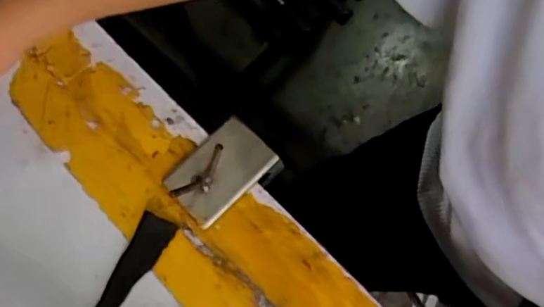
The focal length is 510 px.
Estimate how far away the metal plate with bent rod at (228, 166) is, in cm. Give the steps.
Edges: (183, 207), (258, 137)
Real size ≈ 8.5 cm
Size in the image = √((258 − 183)² + (207 − 137)²) = 103 px
Distance = focal length × real size ÷ size in the image = 510 × 8.5 ÷ 103 = 42.1 cm
